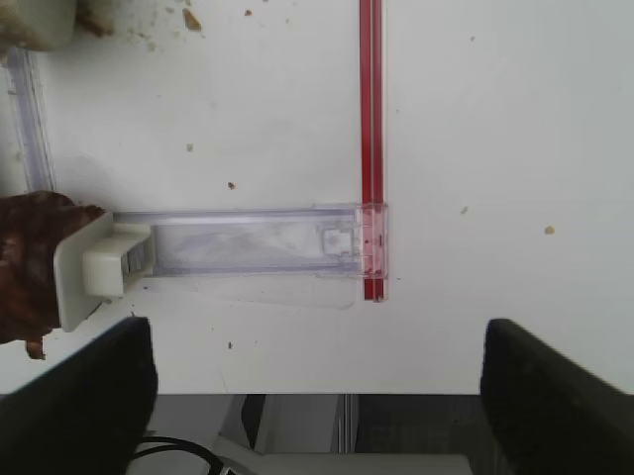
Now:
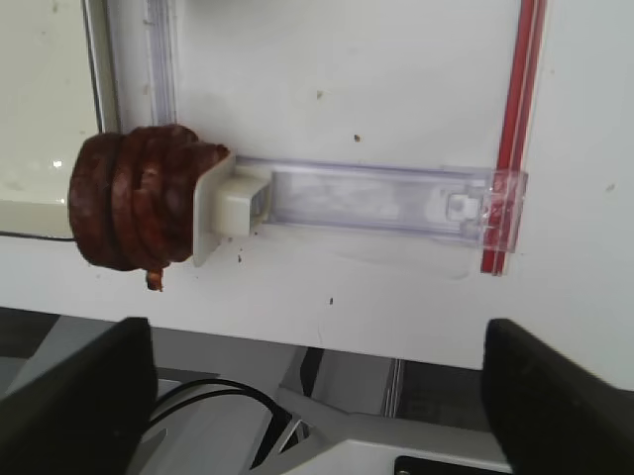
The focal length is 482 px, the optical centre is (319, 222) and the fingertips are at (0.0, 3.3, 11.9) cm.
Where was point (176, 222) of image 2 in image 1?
[41, 289]
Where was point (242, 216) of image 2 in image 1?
[113, 275]
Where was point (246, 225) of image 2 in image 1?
[119, 283]
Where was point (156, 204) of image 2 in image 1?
[17, 274]
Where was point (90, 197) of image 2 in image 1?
out of view
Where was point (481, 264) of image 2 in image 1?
[364, 293]
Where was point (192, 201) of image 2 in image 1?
[53, 267]
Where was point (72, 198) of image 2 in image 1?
out of view
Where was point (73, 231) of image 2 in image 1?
out of view
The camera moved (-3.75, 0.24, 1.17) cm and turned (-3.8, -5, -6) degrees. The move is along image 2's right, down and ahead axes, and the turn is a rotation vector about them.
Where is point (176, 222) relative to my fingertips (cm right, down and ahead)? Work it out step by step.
Match in image 1: (41, 289)
Lens distortion: small
Without the rotation = (41, 289) rotated by (3.8, 5, 6) degrees = (92, 229)
Disparity in x = 92 − 176 = -84 px
Pixels from centre = 92 − 319 = -227 px
Depth = (focal length × move right − pixels from centre × move ahead) ÷ disparity = (482 × (-3.75) − (-227) × 1.17) ÷ (-84) = (-1807.5 − (-265.59)) ÷ (-84) = -1541.91 ÷ (-84) = 18.4 cm
Right of the camera = (x − centre x) × depth ÷ focal length = (176 − 319) × 18.4 ÷ 482 = -5.5 cm
Down from the camera = (y − centre y) × depth ÷ focal length = (222 − 222) × 18.4 ÷ 482 = 0.0 cm
Offset = (right, down, depth) − fingertips = (-5.5, 0.0, 18.4) − (0.0, 3.3, 11.9) = (-5.5, -3.3, 6.5) cm
If I closed now, would that point be between the fingertips? no
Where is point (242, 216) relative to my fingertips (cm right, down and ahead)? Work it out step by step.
Match in image 1: (113, 275)
Lens distortion: small
Without the rotation = (113, 275) rotated by (3.8, 5, 6) degrees = (159, 223)
Disparity in x = 159 − 242 = -83 px
Pixels from centre = 159 − 319 = -160 px
Depth = (focal length × move right − pixels from centre × move ahead) ÷ disparity = (482 × (-3.75) − (-160) × 1.17) ÷ (-83) = (-1807.5 − (-187.2)) ÷ (-83) = -1620.3 ÷ (-83) = 19.5 cm
Right of the camera = (x − centre x) × depth ÷ focal length = (242 − 319) × 19.5 ÷ 482 = -3.1 cm
Down from the camera = (y − centre y) × depth ÷ focal length = (216 − 222) × 19.5 ÷ 482 = -0.2 cm
Offset = (right, down, depth) − fingertips = (-3.1, -0.2, 19.5) − (0.0, 3.3, 11.9) = (-3.1, -3.5, 7.6) cm
If I closed now, would that point be between the fingertips? no
